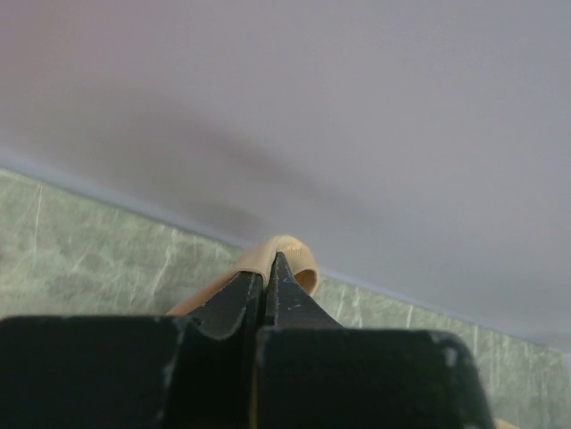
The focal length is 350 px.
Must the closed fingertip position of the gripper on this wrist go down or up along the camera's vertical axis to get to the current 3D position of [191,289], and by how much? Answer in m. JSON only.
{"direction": "down", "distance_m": 0.033}

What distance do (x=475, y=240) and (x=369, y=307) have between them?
0.442 ft

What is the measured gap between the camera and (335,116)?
0.154 m

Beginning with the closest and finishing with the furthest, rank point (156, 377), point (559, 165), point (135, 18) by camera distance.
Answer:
point (156, 377), point (135, 18), point (559, 165)

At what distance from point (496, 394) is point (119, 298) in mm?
492

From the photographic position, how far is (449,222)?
23.4 cm

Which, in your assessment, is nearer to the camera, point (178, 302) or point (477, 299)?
point (178, 302)

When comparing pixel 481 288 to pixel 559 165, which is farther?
pixel 481 288

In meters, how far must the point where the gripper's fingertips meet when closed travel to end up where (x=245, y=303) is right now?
0.061

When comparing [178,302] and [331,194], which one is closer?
[331,194]

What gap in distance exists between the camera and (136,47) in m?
0.130

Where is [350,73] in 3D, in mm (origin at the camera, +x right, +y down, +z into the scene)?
(25, -54, 133)

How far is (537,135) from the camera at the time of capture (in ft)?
0.509

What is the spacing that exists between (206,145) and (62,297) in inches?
4.79

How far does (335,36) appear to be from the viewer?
0.387 ft

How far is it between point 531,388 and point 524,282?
1.055ft

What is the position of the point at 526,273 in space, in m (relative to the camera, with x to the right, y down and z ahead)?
(0.213, 0.049, 0.303)

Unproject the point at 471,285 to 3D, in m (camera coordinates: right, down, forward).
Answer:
(0.184, 0.068, 0.341)

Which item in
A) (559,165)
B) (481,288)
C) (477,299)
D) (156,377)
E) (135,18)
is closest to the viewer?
(156,377)

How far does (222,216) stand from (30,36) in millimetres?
148

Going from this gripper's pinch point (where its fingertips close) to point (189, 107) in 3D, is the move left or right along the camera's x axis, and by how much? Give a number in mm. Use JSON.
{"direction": "left", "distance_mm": 37}

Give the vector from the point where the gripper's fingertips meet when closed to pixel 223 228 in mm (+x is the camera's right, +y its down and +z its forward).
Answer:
(-40, -9, 117)

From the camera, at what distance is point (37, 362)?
3.1 cm

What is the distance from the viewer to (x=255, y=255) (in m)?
0.139

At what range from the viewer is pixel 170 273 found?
241 mm

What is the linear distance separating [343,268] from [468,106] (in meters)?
0.206

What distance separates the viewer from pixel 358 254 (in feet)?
0.965
